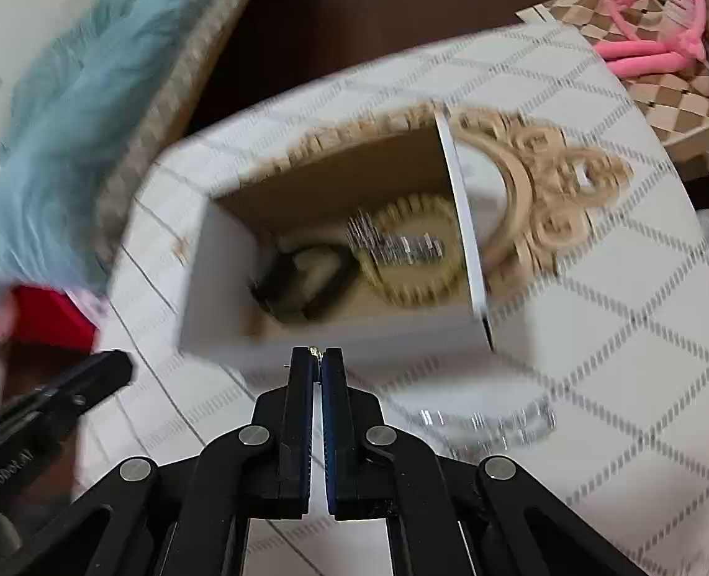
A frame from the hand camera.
Query: What's the spatial distance between the spot at pixel [27, 81] and the spot at pixel [435, 401]?
(1) 149.9 cm
(2) 226.4 cm
Result: (2)
Query: Which is farther away in this picture, the spot at pixel [27, 81] or the spot at pixel [435, 401]?
(1) the spot at pixel [27, 81]
(2) the spot at pixel [435, 401]
Result: (1)
Query: What's the distance to the spot at pixel [12, 263] from the camera position?
(1) 20.4 cm
(2) 10.7 cm
(3) 39.0 cm
Result: (3)
Query: Seen from the camera, which is farther off, the spot at pixel [45, 187] or the spot at pixel [634, 300]?
(1) the spot at pixel [45, 187]
(2) the spot at pixel [634, 300]
Result: (1)
Query: Next: the spot at pixel [470, 216] or the spot at pixel [59, 333], which is closer to the camera?
(1) the spot at pixel [470, 216]
(2) the spot at pixel [59, 333]
Result: (1)
Query: So how far is the spot at pixel [634, 300] from the spot at pixel [59, 333]?
(1) 205.8 cm
(2) 913.5 cm
(3) 433.6 cm
(4) 97.7 cm
Result: (4)
